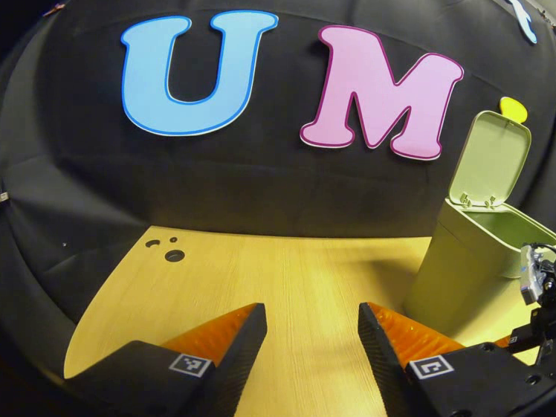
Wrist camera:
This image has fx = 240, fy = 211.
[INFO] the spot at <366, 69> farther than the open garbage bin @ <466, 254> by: 110 mm
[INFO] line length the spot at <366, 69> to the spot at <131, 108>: 497 mm
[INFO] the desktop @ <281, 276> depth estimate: 517 mm
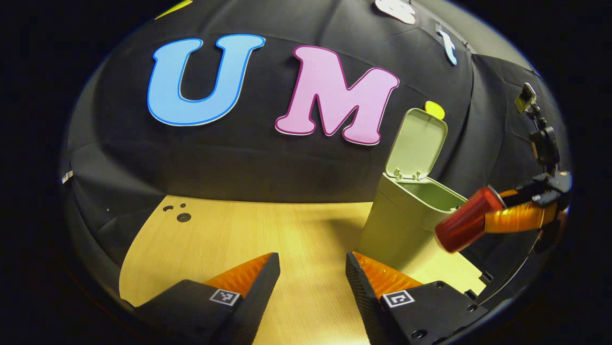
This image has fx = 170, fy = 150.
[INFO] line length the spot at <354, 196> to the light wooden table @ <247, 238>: 450 mm
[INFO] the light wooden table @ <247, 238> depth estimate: 434 mm
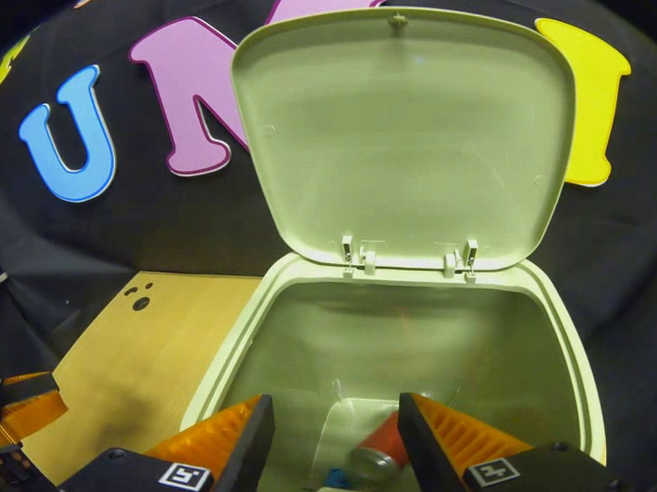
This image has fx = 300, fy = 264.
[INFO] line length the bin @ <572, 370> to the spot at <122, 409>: 595 mm
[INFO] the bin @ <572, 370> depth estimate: 93 mm
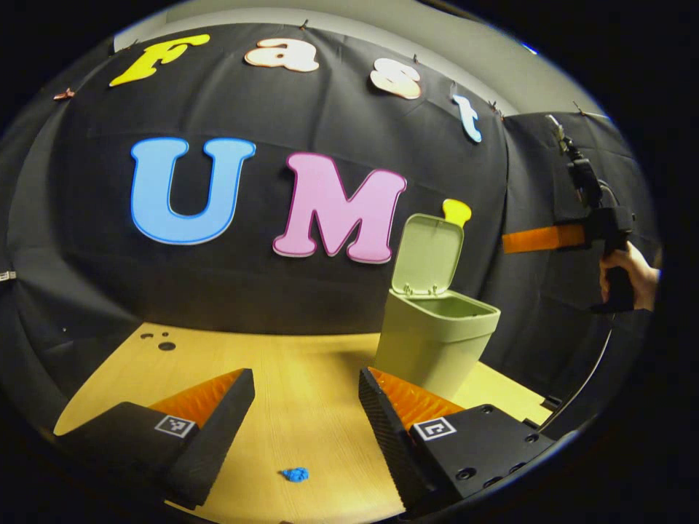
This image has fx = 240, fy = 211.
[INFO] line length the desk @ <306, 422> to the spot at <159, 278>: 567 mm
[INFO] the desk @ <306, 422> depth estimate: 335 mm
